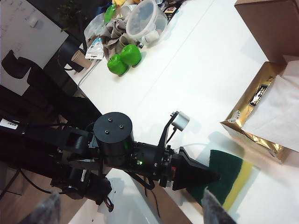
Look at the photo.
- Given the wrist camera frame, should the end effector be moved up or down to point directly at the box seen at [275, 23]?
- It has to go up to point at the box seen at [275, 23].
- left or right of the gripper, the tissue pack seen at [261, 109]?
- My answer: right.
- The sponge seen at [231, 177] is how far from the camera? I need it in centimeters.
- 34.1 centimetres.
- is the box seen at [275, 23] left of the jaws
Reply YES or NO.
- NO
